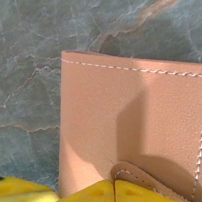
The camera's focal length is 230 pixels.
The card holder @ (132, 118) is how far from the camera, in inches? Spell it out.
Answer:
Three inches.
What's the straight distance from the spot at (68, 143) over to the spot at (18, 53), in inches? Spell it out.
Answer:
Three inches.
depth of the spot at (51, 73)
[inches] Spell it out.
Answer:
Five inches.
